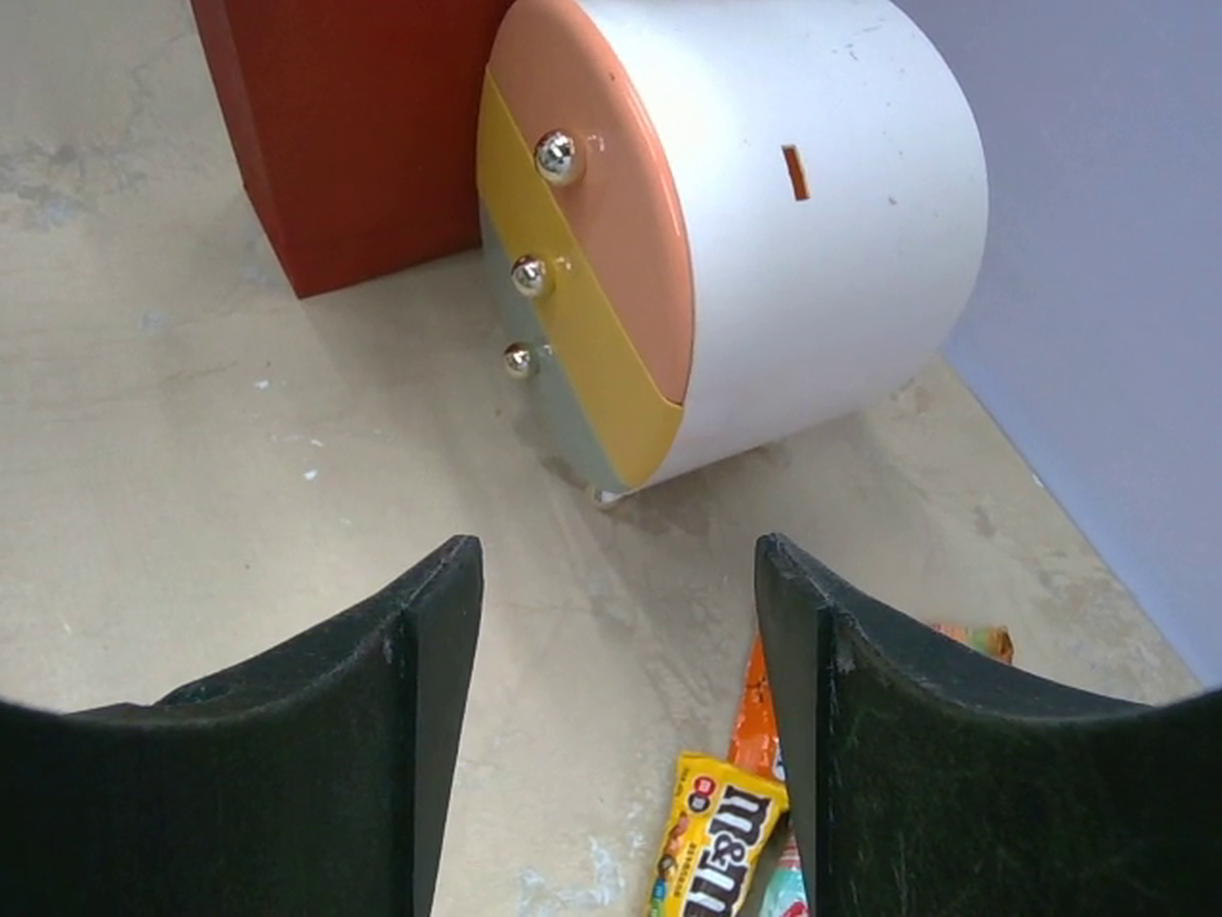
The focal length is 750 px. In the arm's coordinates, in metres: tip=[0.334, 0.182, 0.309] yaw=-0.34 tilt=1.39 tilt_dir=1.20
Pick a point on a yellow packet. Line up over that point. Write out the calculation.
Yellow packet: at (728, 810)
Where the gripper would land: (512, 751)
Gap right in the image ≈ 0.112 m
Gap up in the image ≈ -0.029 m
Image right, in the arm's axes = (cos(yaw), sin(yaw)) = (cos(-0.34), sin(-0.34)) = (0.943, -0.333)
Image up, in the arm's axes = (-sin(yaw), cos(yaw)) = (0.333, 0.943)
Move = gap right × image right + gap up × image up = 0.112 × (0.943, -0.333) + (-0.029) × (0.333, 0.943) = (0.096, -0.065) m
Goal = tip + move = (0.334, 0.182) + (0.096, -0.065) = (0.430, 0.117) m
Length of the move = √(0.096² + (-0.065)²) = 0.116 m
Lined up before moving (within 0.02 m)? 0.116 ≥ 0.02, so no
